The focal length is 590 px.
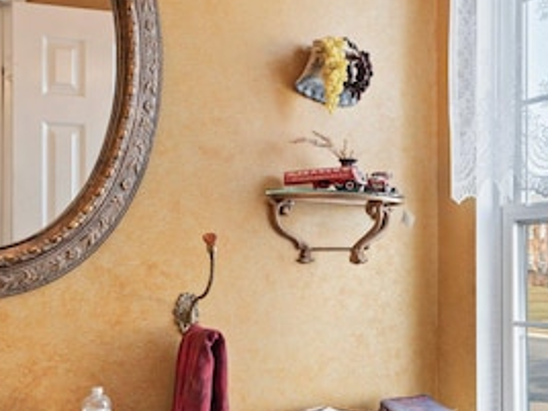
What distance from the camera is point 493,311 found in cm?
168

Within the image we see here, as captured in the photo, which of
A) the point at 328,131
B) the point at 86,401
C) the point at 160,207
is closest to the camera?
the point at 86,401

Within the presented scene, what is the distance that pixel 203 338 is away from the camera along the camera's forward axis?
1288 millimetres

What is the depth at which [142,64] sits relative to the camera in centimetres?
140

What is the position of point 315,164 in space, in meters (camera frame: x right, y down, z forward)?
(0.12, -0.11, 1.63)

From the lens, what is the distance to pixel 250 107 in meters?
1.55

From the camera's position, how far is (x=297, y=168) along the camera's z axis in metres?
1.60

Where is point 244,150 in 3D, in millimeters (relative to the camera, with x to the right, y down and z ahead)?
(-69, -134, 1529)

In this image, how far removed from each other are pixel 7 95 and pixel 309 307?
0.86 meters

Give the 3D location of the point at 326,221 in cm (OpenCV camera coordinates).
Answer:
(15, 5, 163)

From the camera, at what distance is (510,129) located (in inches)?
61.0

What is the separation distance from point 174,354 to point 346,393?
0.53 meters

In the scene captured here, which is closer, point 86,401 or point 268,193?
point 86,401

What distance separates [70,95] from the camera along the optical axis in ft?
4.42

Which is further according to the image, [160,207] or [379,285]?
[379,285]

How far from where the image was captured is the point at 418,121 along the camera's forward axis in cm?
184

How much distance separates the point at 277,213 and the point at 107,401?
24.5 inches

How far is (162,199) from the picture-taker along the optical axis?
141 centimetres

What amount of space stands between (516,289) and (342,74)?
80 centimetres

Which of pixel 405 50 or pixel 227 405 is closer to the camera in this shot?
pixel 227 405

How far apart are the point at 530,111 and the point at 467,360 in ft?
2.42

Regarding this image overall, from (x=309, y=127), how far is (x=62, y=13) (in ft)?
2.10

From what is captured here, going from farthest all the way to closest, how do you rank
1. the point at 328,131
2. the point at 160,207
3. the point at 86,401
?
the point at 328,131 > the point at 160,207 > the point at 86,401
